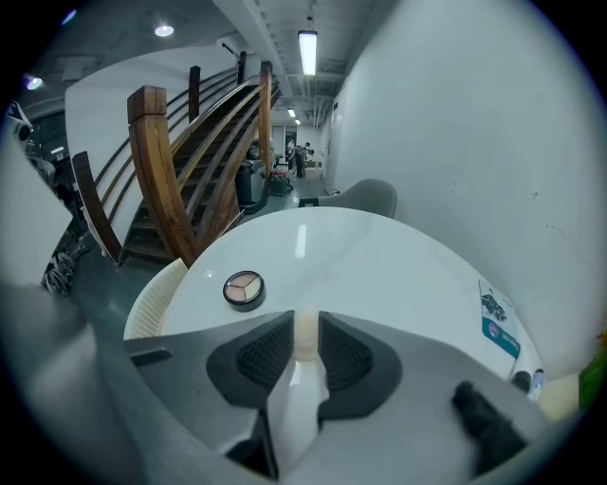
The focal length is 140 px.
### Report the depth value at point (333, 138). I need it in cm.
244.2 centimeters

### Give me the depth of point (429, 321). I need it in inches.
5.5 inches

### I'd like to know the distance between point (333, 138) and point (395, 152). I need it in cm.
240.2 centimeters

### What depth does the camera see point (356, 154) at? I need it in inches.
50.0 inches

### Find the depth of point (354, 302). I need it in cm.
16.7 centimeters

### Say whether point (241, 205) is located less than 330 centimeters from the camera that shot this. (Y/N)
Y

